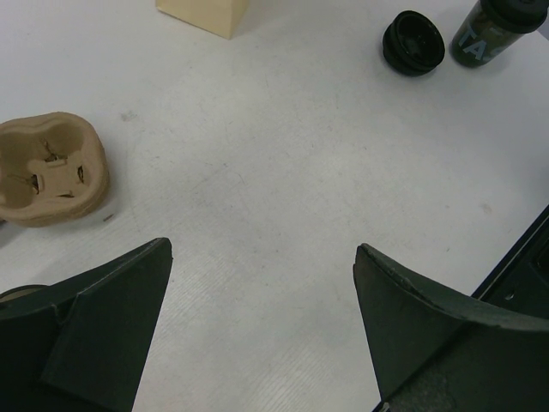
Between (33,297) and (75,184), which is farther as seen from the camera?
(75,184)

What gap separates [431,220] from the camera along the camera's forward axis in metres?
0.430

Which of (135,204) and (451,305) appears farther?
(135,204)

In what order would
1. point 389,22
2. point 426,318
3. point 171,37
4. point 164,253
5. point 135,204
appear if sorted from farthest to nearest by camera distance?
point 389,22, point 171,37, point 135,204, point 164,253, point 426,318

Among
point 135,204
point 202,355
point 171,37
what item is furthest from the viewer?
point 171,37

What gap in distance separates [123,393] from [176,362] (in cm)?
26.3

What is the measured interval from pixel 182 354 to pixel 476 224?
0.394m

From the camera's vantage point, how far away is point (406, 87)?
1.596 ft

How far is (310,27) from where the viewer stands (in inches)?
19.47

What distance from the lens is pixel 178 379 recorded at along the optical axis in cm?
34.0

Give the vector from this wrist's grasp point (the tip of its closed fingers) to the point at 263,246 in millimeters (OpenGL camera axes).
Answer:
(-5, -25, -242)

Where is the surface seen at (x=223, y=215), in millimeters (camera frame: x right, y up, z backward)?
(-57, -6, -395)

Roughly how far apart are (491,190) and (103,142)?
506 mm

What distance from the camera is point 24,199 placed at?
1.095ft

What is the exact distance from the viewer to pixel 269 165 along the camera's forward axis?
0.422 meters

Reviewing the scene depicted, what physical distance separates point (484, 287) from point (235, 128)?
36.9cm

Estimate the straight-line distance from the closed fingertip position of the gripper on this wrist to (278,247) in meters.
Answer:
0.245

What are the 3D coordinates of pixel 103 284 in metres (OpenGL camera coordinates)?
(-0.047, -0.021, -0.093)

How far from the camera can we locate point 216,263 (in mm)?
378

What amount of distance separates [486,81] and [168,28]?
477mm

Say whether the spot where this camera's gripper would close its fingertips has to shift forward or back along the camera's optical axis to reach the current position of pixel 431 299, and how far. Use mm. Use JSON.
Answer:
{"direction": "back", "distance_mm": 65}

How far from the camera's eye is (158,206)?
388mm

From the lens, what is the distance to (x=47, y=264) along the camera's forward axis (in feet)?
1.158

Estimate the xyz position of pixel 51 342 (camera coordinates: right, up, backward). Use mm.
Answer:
(-47, -28, -71)

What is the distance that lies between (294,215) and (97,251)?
22.4cm

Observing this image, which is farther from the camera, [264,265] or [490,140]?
[490,140]

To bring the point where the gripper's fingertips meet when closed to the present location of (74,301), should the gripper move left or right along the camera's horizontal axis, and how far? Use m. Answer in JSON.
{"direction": "left", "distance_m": 0.043}
